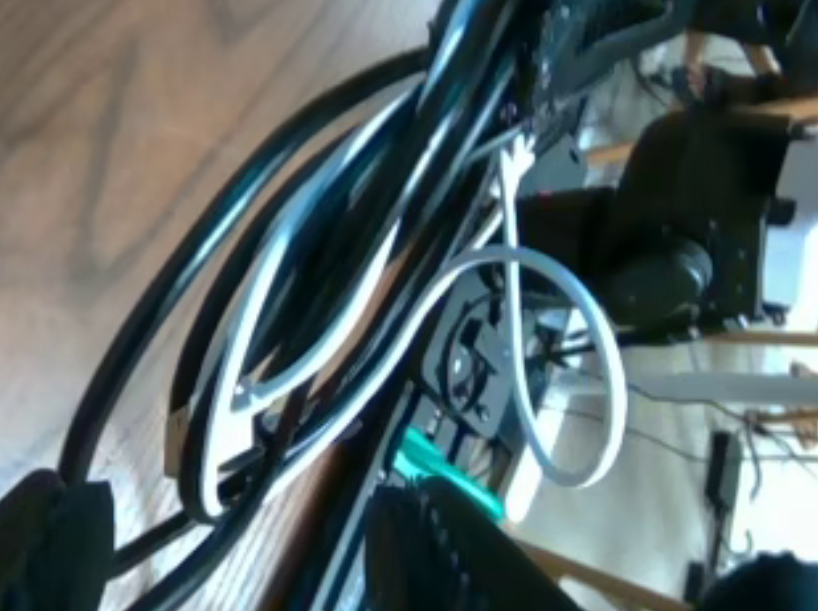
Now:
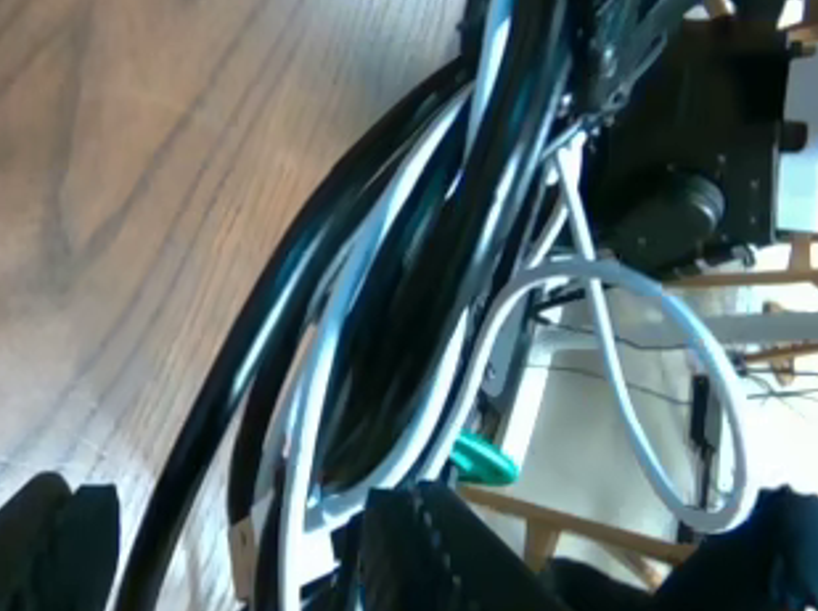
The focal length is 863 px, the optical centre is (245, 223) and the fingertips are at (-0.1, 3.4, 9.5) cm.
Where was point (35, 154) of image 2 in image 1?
[73, 178]
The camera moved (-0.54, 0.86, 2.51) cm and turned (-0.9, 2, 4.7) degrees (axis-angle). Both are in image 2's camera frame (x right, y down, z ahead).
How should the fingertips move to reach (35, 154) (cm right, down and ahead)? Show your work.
In image 1: (73, 178)
Lens distortion: small
Without the rotation = (73, 178) rotated by (0.9, -2, -4.7) degrees = (38, 180)
Disparity in y = 180 − 154 = 26 px
Pixels from centre = 180 − 223 = -43 px
Depth = (focal length × move down − pixels from centre × move ahead) ÷ disparity = (863 × 0.86 − (-43) × 2.51) ÷ 26 = (742.18 − (-107.93)) ÷ 26 = 850.11 ÷ 26 = 32.7 cm
Right of the camera = (x − centre x) × depth ÷ focal length = (35 − 245) × 32.7 ÷ 863 = -8.0 cm
Down from the camera = (y − centre y) × depth ÷ focal length = (154 − 223) × 32.7 ÷ 863 = -2.6 cm
Offset = (right, down, depth) − fingertips = (-8.0, -2.6, 32.7) − (-0.1, 3.4, 9.5) = (-7.9, -6.0, 23.2) cm
Would the fingertips close on that exact spot? no
